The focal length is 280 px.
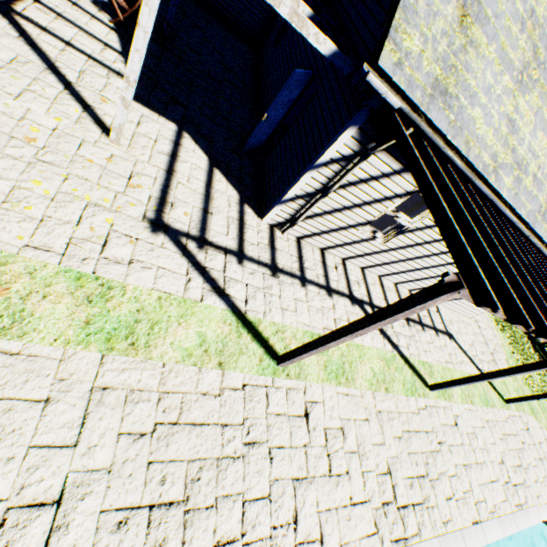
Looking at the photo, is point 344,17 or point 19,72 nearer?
point 19,72

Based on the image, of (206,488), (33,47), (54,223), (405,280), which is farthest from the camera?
(405,280)

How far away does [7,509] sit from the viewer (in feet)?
7.73

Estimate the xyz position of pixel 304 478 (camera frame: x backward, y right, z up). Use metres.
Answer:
(-4.06, 0.44, -2.98)

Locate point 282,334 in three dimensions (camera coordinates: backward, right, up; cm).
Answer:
(-514, 16, -111)

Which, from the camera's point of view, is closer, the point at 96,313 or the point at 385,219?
the point at 96,313

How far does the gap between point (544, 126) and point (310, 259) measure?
567cm

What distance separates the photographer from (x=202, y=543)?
3026mm

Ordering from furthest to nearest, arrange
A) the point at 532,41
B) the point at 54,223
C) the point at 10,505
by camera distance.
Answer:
the point at 532,41 → the point at 54,223 → the point at 10,505

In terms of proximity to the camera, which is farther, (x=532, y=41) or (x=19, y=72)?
(x=532, y=41)

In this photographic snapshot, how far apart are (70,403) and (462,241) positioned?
4.42 meters

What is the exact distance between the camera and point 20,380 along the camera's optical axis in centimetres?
278

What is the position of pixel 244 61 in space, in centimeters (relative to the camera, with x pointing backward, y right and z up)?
(-1037, -107, 779)

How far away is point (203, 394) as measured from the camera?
3780 mm

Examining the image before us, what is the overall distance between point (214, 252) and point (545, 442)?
13.3 meters

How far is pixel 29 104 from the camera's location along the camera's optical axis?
4.32m

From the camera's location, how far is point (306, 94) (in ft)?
29.0

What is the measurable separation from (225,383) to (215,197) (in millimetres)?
3685

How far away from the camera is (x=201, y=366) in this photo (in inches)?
156

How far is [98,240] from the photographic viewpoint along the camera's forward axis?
3935 millimetres

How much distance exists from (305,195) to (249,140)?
2.44 m

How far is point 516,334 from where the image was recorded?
14.4 metres

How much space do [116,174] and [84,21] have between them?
4.32m
